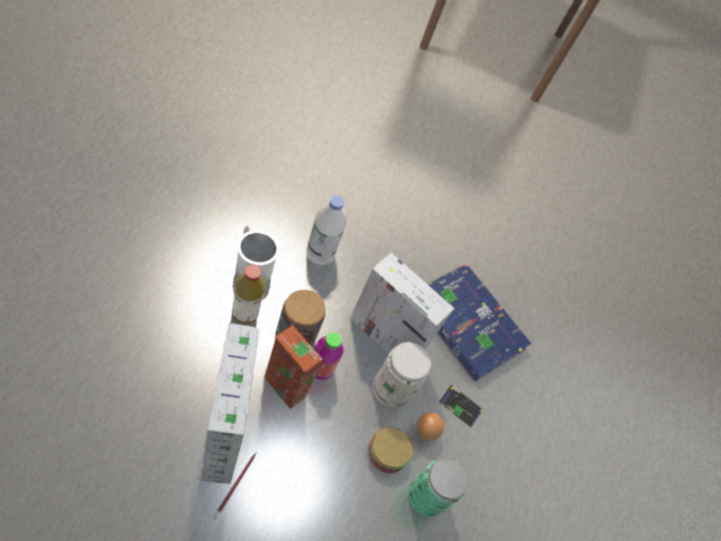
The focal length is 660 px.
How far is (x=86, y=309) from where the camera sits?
4.380 feet

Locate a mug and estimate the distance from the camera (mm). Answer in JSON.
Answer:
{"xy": [257, 253], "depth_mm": 1498}

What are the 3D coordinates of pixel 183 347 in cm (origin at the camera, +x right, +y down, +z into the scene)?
(-35.9, 15.6, 133.9)

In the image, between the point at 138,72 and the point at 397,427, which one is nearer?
the point at 397,427

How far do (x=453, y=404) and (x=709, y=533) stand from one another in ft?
1.960

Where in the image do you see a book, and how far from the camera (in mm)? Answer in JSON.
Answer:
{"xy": [477, 324], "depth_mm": 1506}

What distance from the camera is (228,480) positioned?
1.199 m

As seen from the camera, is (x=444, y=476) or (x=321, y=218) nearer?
(x=444, y=476)

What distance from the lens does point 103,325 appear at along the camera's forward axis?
1325 millimetres

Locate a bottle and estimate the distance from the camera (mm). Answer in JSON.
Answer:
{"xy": [248, 295], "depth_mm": 1304}

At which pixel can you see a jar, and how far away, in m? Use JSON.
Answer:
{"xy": [437, 487], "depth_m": 1.178}

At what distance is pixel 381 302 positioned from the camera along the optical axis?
53.07 inches

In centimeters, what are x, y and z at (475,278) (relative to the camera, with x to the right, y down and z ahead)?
(27.5, 2.0, 157.6)

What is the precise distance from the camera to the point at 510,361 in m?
1.507

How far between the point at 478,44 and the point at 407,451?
4.580 ft

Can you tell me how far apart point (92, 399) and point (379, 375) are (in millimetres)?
549

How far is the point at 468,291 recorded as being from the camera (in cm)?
155.0

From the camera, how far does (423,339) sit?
4.334 feet

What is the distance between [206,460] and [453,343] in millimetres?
607

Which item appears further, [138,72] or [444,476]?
[138,72]

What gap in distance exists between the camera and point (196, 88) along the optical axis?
1736 millimetres
